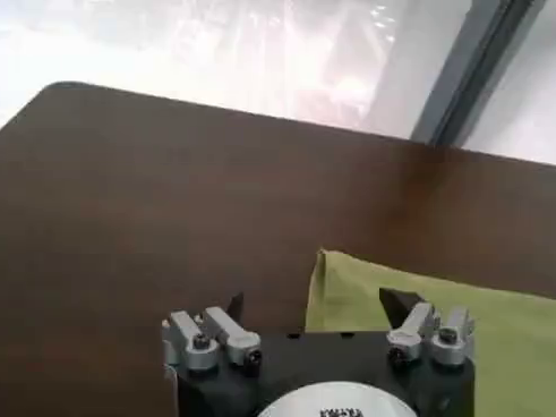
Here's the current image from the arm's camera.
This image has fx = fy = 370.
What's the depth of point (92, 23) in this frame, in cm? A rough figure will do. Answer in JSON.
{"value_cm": 51}
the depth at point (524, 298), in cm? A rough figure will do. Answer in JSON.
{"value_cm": 29}
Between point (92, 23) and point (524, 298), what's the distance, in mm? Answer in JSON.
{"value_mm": 595}
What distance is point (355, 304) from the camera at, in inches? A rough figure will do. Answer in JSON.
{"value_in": 10}
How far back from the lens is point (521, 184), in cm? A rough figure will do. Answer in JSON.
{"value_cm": 41}
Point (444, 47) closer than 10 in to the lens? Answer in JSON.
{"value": false}
